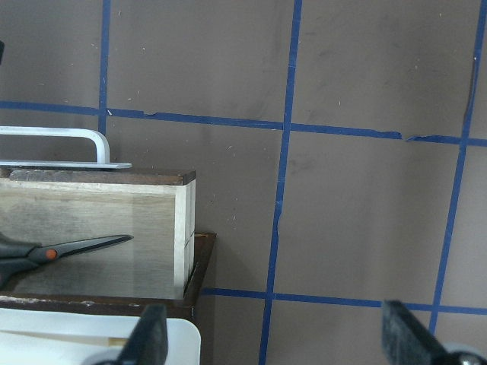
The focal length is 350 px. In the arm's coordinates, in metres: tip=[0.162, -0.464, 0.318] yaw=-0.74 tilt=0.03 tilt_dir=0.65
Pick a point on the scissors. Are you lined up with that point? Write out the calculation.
Scissors: at (19, 256)
Going straight down, the gripper lands at: (254, 207)
Gap right in the image ≈ -0.243 m
Gap up in the image ≈ -0.026 m
Image right, in the arm's axes = (cos(yaw), sin(yaw)) = (cos(-0.74), sin(-0.74)) = (0.738, -0.674)
Image up, in the arm's axes = (-sin(yaw), cos(yaw)) = (0.674, 0.738)
Move = gap right × image right + gap up × image up = -0.243 × (0.738, -0.674) + (-0.026) × (0.674, 0.738) = (-0.197, 0.145) m
Target = tip + move = (0.162, -0.464) + (-0.197, 0.145) = (-0.035, -0.319) m
Distance to move = √((-0.197)² + 0.145²) = 0.245 m
Lined up (within 0.02 m)? 0.245 ≥ 0.02, so no
